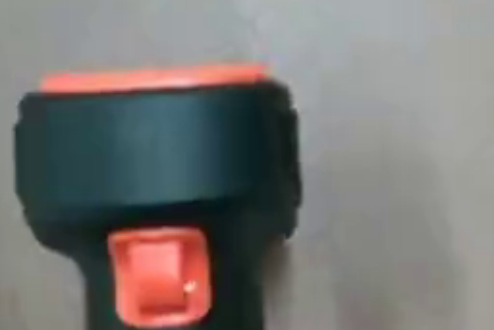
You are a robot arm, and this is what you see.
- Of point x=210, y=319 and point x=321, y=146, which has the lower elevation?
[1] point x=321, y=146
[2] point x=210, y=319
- 1
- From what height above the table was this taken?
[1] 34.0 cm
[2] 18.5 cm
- 2
